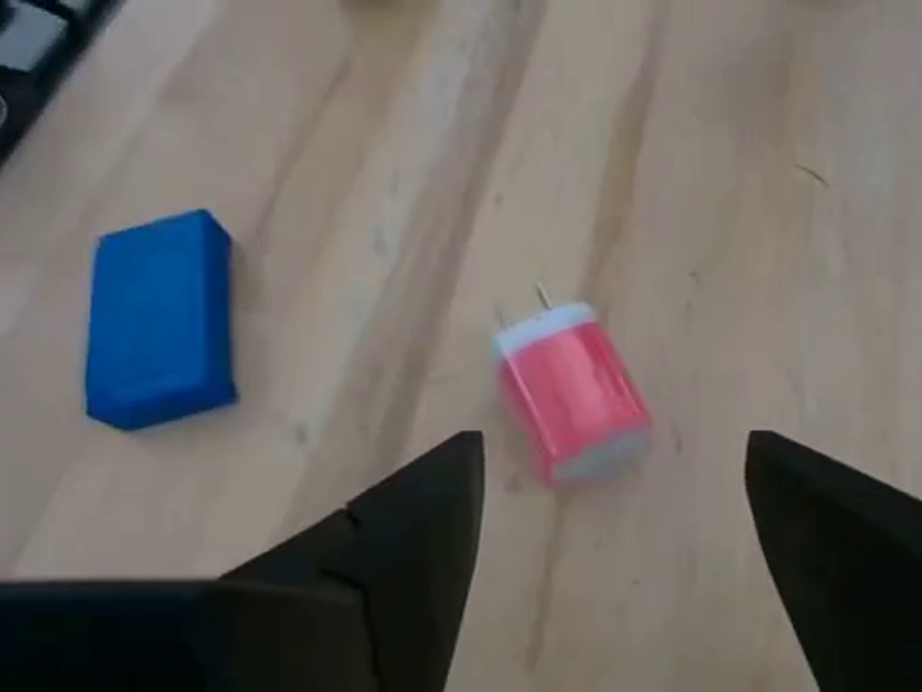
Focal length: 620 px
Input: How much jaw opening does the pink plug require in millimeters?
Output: About 27 millimetres across.
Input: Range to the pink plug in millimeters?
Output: Close to 139 millimetres.
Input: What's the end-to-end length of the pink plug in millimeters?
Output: Approximately 48 millimetres.
